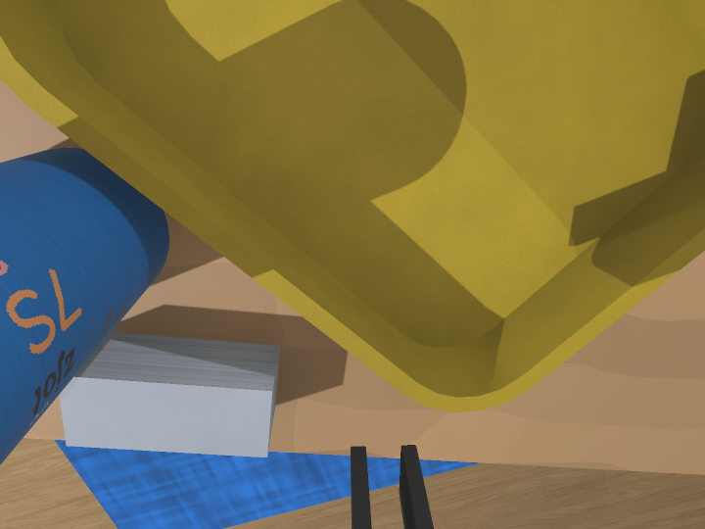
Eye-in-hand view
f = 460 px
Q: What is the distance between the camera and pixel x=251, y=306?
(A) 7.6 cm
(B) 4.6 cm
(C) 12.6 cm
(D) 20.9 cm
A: D
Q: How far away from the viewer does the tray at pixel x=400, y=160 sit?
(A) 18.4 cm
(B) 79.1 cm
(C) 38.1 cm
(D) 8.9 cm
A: A
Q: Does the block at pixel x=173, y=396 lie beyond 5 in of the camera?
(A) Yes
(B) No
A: A
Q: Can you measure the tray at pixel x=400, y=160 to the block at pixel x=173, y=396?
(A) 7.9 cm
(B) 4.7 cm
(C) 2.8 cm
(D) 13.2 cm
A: D
